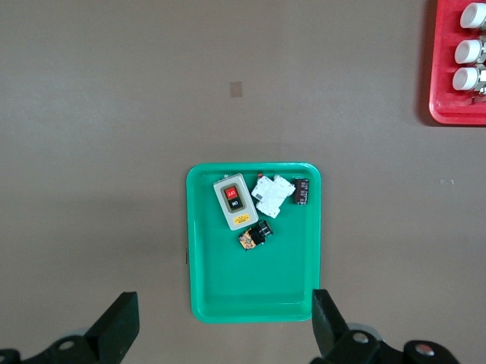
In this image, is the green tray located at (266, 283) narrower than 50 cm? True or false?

true

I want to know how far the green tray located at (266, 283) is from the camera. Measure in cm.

62.7 cm

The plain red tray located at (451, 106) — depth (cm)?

58.5 cm

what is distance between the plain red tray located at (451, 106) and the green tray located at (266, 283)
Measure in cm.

52.4 cm

